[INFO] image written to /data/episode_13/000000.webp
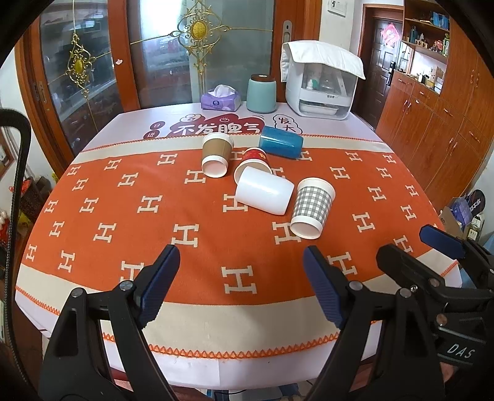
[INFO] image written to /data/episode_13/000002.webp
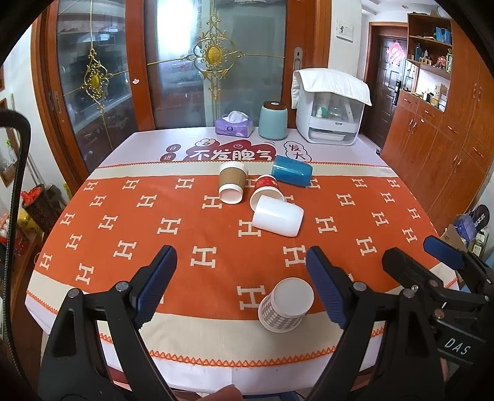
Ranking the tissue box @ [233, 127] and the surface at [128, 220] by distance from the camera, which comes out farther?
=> tissue box @ [233, 127]
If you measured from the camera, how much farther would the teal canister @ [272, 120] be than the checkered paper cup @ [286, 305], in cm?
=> 46.8
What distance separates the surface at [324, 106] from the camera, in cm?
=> 62.0
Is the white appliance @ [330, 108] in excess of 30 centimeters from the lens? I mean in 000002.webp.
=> Yes
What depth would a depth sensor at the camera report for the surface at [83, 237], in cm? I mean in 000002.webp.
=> 33.9
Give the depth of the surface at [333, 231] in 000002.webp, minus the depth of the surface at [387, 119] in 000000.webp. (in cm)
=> -132.3
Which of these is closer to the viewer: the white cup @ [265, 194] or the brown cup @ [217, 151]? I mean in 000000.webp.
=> white cup
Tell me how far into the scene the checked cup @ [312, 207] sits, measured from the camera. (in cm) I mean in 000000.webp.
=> 28.4
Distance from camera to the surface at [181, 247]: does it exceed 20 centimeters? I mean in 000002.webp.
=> Yes
